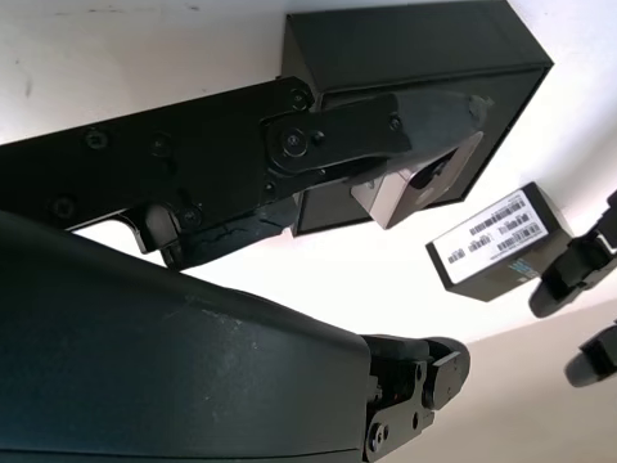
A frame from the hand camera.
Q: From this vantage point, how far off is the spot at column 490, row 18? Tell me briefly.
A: It's 17.4 centimetres away.
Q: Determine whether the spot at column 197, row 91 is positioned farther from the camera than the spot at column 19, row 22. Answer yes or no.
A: Yes
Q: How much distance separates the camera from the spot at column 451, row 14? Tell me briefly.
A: Its depth is about 17.4 centimetres.
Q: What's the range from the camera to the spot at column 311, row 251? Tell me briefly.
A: That's 31.7 centimetres.
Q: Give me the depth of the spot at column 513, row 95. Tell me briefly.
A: The camera is 17.2 centimetres from the spot at column 513, row 95.
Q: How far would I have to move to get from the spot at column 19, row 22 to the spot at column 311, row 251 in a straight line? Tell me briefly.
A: They're about 20.5 centimetres apart.
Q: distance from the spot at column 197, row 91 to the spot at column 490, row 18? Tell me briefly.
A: Around 10.9 centimetres.
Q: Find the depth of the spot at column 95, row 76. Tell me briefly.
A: About 16.7 centimetres from the camera.
